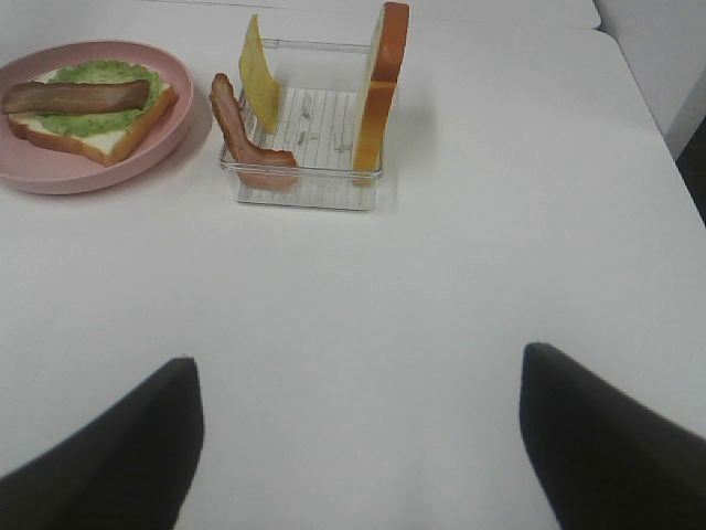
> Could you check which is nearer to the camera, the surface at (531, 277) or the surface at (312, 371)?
the surface at (312, 371)
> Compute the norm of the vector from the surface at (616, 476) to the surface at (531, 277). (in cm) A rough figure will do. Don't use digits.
thirty-seven centimetres
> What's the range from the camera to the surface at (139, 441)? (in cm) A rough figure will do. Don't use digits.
nine centimetres
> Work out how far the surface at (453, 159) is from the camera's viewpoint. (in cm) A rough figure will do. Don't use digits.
fifty-two centimetres
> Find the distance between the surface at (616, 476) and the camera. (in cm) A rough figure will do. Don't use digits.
eight centimetres
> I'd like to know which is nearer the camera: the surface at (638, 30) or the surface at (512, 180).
the surface at (512, 180)
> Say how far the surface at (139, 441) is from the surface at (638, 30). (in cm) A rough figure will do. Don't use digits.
sixty-nine centimetres
